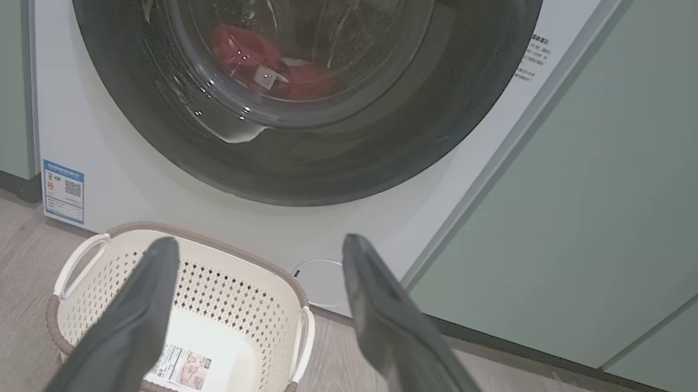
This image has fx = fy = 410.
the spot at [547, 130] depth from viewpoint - 22.9 inches
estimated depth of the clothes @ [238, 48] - 23.3 inches
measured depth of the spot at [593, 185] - 24.7 inches
